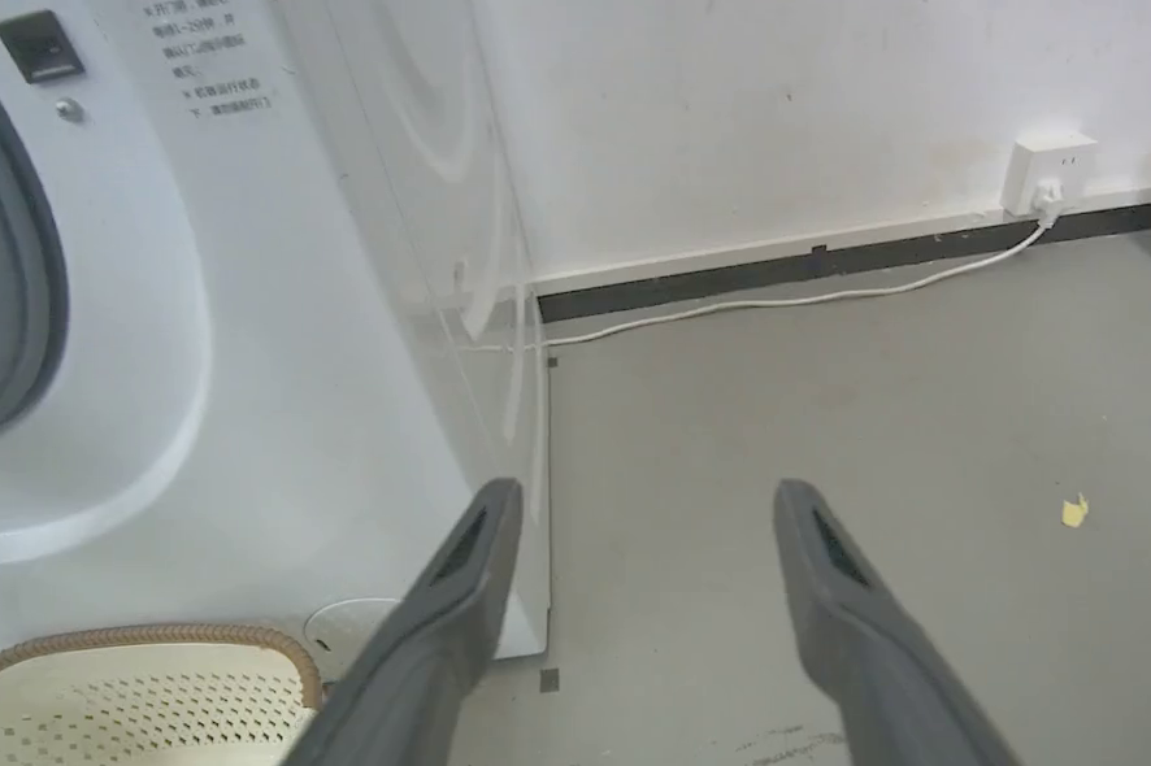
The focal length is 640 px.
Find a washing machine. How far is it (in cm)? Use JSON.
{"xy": [174, 365], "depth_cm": 31.7}
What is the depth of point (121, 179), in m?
0.26
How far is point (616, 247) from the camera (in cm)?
84.9
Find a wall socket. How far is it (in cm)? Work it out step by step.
Pixel: (1052, 157)
Edges: (1010, 165), (1086, 183)
Span in pixels = sqrt((1086 - 1010)**2 + (183 - 165)**2) = 78 px
True span ~ 10.4 cm
Depth = focal length * true span / span in pixels = 640 * 10.4 / 78 = 85.3 cm
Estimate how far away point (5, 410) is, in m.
0.33
